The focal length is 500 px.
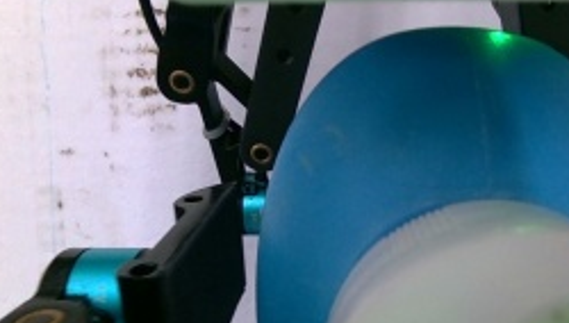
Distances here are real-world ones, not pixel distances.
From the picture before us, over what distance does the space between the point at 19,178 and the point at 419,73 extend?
297 millimetres

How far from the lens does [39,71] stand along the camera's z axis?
1.035 feet

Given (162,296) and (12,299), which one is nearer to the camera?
(162,296)

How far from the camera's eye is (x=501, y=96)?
0.077 metres

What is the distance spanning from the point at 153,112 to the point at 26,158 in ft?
0.268

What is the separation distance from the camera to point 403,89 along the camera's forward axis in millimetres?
82

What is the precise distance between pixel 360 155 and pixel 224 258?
0.168 ft

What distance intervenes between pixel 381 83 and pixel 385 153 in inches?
0.54

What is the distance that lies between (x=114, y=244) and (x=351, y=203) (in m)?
0.261

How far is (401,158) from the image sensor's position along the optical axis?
0.076m

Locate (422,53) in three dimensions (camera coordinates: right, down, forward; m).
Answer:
(0.024, -0.019, 0.085)

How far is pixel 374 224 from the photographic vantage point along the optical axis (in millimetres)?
74

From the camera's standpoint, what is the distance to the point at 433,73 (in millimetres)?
82

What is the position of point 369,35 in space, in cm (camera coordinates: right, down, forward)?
(4.9, -7.1, 28.4)

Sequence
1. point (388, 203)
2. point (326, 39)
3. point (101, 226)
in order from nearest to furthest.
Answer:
point (388, 203)
point (326, 39)
point (101, 226)

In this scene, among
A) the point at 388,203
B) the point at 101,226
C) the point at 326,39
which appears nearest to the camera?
the point at 388,203

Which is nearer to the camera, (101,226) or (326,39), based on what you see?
(326,39)

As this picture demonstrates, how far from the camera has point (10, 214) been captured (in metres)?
0.319

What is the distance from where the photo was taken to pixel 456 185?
7.1 centimetres

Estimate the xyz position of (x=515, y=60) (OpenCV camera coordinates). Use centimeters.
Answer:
(3.9, -1.7, 8.1)

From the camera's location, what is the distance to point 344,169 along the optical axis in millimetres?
80

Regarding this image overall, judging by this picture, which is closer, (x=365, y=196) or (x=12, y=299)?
(x=365, y=196)

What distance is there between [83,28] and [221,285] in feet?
0.801
